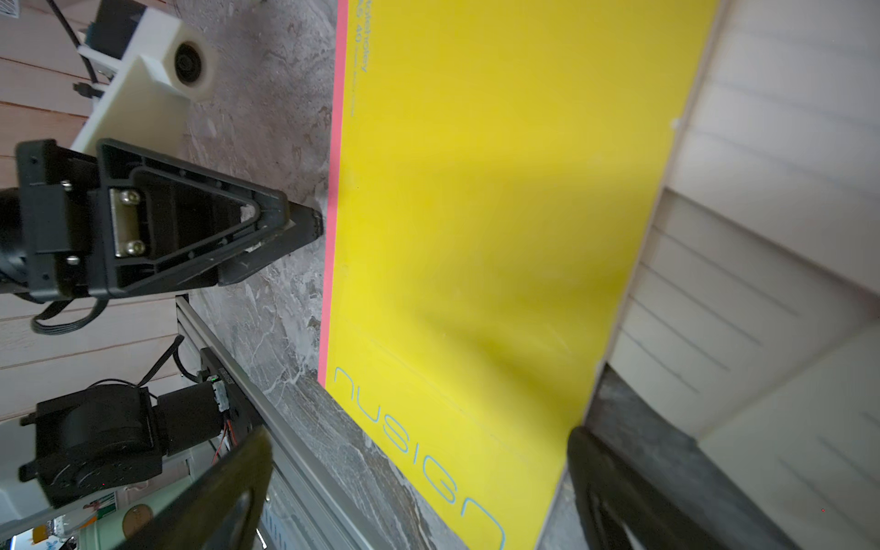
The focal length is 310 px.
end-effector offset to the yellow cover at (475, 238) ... Right by 1 inch; up by 2 inches; forward by 2 inches.
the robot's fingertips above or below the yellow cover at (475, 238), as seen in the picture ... Below.
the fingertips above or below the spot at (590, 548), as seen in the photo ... Above.
